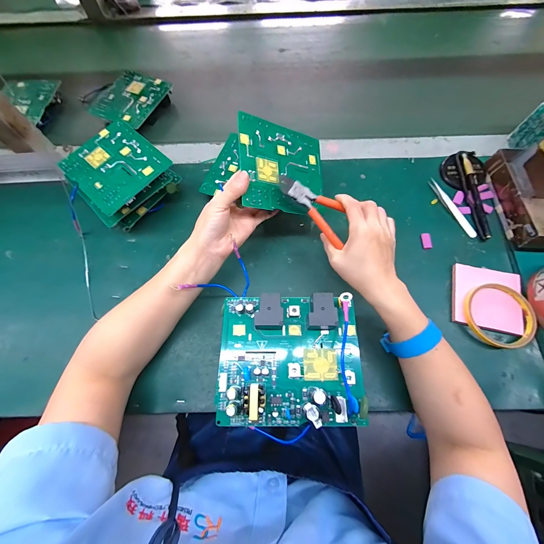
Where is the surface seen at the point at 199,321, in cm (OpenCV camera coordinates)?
(-10.1, 6.9, 35.1)

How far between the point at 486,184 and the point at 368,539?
1.631 feet

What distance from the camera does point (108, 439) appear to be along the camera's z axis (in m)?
0.230

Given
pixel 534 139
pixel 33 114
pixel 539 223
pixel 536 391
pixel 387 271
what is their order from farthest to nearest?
pixel 33 114 → pixel 534 139 → pixel 539 223 → pixel 536 391 → pixel 387 271

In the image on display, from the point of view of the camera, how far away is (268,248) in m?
0.393

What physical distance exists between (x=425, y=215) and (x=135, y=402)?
1.624 feet

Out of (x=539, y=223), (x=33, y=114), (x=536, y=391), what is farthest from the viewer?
(x=33, y=114)

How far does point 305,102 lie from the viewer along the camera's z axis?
1.672 ft

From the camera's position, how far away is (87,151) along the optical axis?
36.8 centimetres

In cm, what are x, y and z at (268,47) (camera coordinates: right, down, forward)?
(-0.8, -49.8, 55.7)

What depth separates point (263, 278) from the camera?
0.374 metres

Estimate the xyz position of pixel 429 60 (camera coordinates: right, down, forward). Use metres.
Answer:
(0.349, -0.468, 0.556)

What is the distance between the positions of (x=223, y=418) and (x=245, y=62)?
662 millimetres

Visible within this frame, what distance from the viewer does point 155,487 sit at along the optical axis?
0.754 feet

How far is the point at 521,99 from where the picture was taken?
1.523 ft

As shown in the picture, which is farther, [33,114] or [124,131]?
[33,114]

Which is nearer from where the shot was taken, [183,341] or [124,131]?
[183,341]

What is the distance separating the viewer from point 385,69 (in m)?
0.559

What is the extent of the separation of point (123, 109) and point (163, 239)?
0.286m

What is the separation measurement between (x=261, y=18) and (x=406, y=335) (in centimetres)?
77.2

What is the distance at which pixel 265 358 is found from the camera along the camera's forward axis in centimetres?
23.7

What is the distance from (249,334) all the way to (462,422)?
0.743 feet
